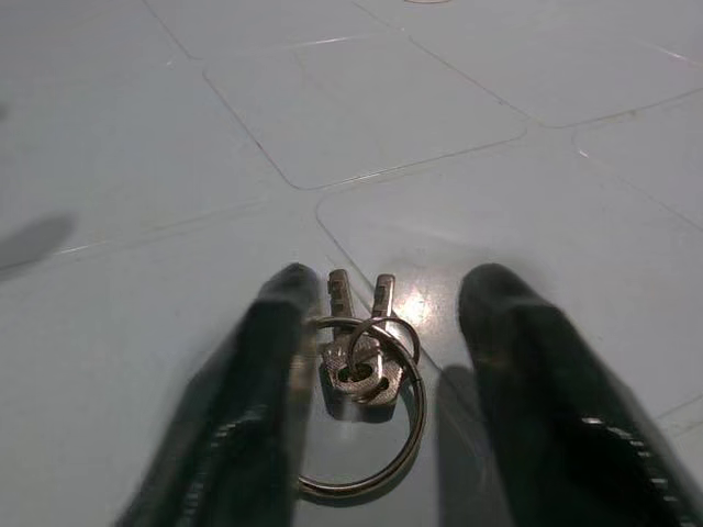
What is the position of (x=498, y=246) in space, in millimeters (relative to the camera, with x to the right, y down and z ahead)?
(46, -4, 138)

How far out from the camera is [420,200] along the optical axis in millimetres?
152

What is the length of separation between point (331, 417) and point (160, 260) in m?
0.07

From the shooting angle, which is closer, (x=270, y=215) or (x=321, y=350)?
(x=321, y=350)

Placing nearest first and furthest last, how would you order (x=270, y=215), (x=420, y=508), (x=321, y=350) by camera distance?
(x=420, y=508) → (x=321, y=350) → (x=270, y=215)

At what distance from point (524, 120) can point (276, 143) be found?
0.10 metres

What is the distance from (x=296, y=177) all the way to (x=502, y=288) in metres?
0.09

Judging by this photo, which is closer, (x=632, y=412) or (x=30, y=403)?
(x=632, y=412)

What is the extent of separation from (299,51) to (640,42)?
0.18 m

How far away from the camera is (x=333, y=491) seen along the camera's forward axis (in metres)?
0.09

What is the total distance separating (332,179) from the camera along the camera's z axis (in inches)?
6.22

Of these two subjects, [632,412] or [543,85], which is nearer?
[632,412]

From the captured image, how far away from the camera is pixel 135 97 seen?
0.19 meters

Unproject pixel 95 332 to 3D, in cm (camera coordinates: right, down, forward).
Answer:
(-6.5, 1.9, 11.5)

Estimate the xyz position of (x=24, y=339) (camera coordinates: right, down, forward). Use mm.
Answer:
(-81, 20, 113)

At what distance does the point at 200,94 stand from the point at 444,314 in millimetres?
144

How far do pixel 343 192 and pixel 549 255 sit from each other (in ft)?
0.23

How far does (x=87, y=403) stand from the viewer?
0.10m

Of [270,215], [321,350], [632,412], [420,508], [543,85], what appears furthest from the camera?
[543,85]

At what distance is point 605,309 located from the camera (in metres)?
0.12

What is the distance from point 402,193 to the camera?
0.505ft

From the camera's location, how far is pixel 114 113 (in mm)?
182

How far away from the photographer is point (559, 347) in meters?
0.07
